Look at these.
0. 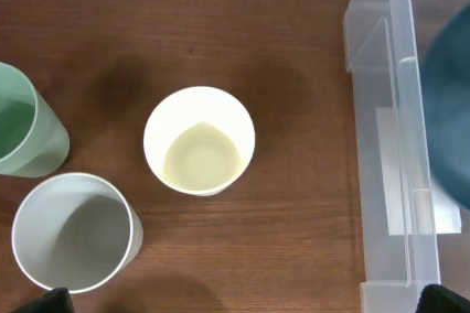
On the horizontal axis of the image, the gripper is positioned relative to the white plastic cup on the right.
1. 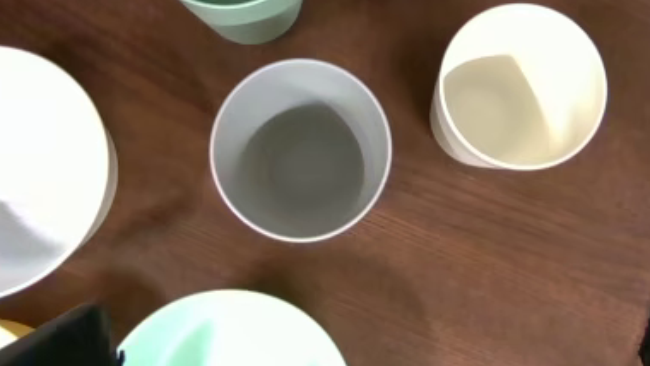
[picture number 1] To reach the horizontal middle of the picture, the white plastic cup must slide left.
